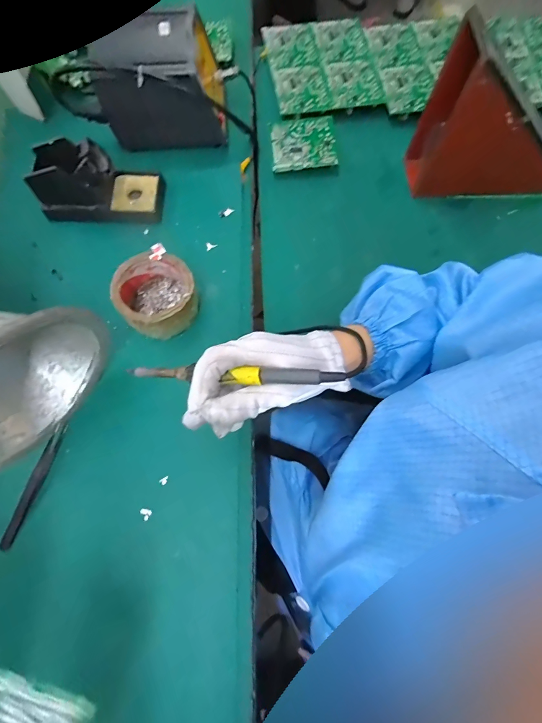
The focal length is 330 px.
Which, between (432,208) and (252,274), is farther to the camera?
(432,208)

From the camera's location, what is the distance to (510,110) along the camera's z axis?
0.37m

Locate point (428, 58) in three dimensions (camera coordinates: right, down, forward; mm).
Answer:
(259, -497, 542)

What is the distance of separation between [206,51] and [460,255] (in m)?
0.45

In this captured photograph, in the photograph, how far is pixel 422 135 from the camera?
45.0 cm

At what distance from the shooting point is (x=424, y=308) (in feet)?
1.00

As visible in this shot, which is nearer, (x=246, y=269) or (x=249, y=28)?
(x=246, y=269)

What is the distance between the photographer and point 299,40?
1.824ft

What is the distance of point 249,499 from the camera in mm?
353

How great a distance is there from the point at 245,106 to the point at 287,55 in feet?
0.39

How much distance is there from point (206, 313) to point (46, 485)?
25.4cm

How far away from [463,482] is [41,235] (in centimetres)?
54.3

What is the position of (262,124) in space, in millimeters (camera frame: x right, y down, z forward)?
(-13, -372, 518)

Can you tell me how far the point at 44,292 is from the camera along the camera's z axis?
41.3cm

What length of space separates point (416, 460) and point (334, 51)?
65.9cm

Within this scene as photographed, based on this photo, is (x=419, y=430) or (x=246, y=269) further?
(x=246, y=269)

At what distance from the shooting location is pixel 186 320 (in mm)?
382

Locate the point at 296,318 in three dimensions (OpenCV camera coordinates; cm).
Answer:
(4.0, -6.7, 51.7)

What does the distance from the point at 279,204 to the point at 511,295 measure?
340 mm

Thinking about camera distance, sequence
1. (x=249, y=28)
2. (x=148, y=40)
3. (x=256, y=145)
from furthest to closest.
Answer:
1. (x=249, y=28)
2. (x=256, y=145)
3. (x=148, y=40)

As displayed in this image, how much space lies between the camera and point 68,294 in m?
0.42

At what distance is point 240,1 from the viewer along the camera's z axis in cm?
54.1

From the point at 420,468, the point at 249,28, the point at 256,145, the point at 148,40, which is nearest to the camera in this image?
the point at 420,468
